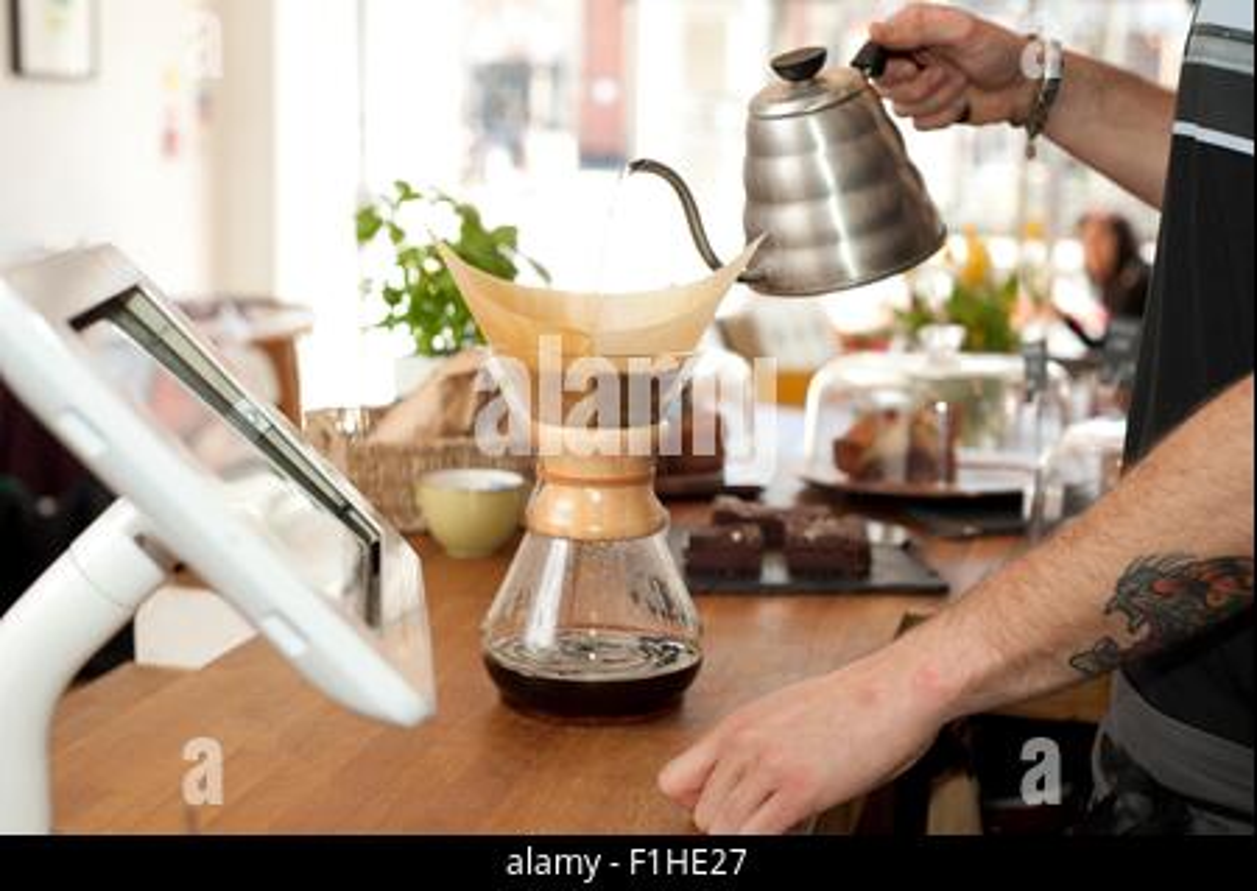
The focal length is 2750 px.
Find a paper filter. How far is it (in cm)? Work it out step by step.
Position in the image: (593, 314)
Edge pixels: (473, 314), (713, 314)
Apparent span = 713 - 473 = 240 px
Physical span ~ 14.4 cm
Distance from the camera = focal length * physical span / apparent span = 2750 * 14.4 / 240 = 165.0 cm
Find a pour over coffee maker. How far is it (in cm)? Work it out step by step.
Position in the image: (593, 492)
Edge pixels: (593, 297), (593, 716)
Apparent span = 716 - 297 = 419 px
Physical span ~ 25.2 cm
Distance from the camera = focal length * physical span / apparent span = 2750 * 25.2 / 419 = 165.4 cm
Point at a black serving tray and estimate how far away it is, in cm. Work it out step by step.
Position in the image: (780, 579)
Edge pixels: (685, 573), (934, 571)
Apparent span = sqrt((934 - 685)**2 + (573 - 571)**2) = 249 px
Physical span ~ 18.2 cm
Distance from the camera = focal length * physical span / apparent span = 2750 * 18.2 / 249 = 201.0 cm
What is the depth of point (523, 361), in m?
1.63
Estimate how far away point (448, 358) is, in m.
2.15
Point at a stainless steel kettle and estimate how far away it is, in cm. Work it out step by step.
Position in the image: (825, 182)
Edge pixels: (800, 51), (842, 289)
Apparent span = sqrt((842 - 800)**2 + (289 - 51)**2) = 242 px
Physical span ~ 16.5 cm
Distance from the camera = focal length * physical span / apparent span = 2750 * 16.5 / 242 = 187.5 cm
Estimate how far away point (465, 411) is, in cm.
208.7
